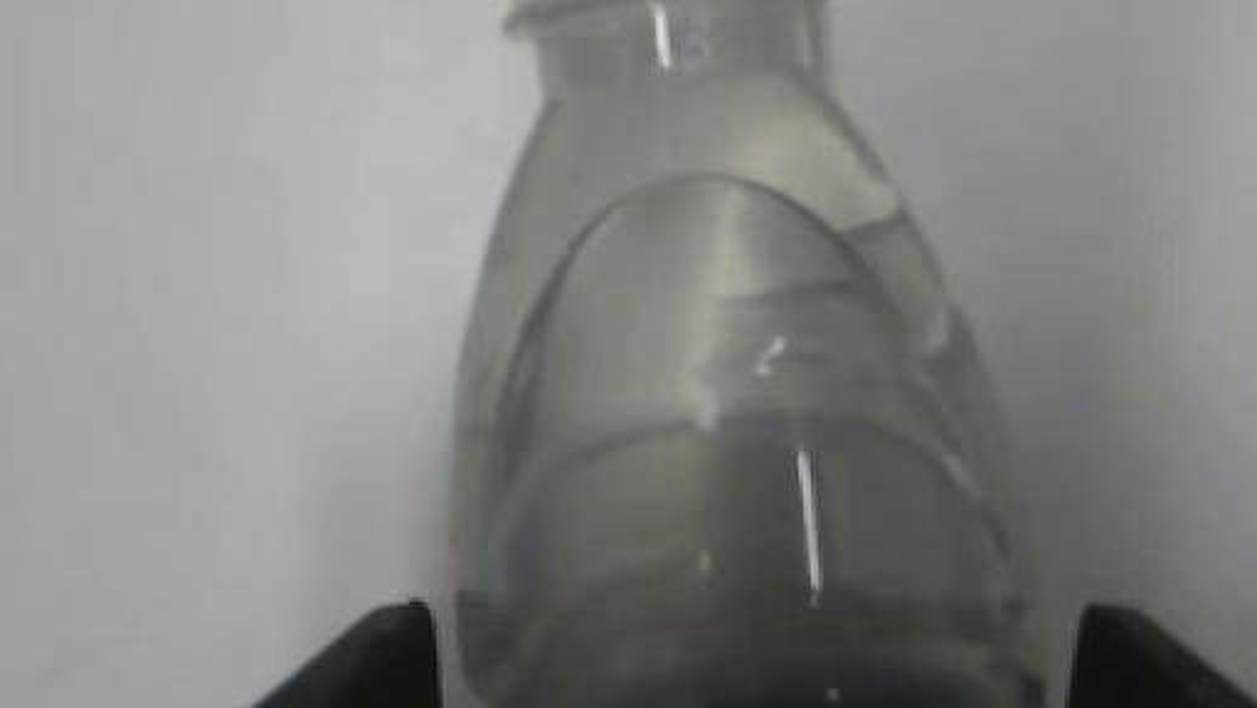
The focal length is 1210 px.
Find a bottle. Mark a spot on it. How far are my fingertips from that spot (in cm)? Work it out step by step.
Where the fingertips would meet: pixel (747, 691), depth ≈ 12.0 cm
Bottle: pixel (743, 583), depth ≈ 14.3 cm
Forward = object depth − fingertip depth = 14.3 − 12.0 = 2.3 cm
Right of the fingertips ≈ 0.0 cm
Down from the fingertips ≈ -0.7 cm
Straight-line distance = √(forward² + right² + down²) = √(2.3² + 0.0² + (-0.7)²) = 2.4 cm
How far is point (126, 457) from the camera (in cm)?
16.1
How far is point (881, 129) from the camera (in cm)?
15.7
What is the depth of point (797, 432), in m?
0.149
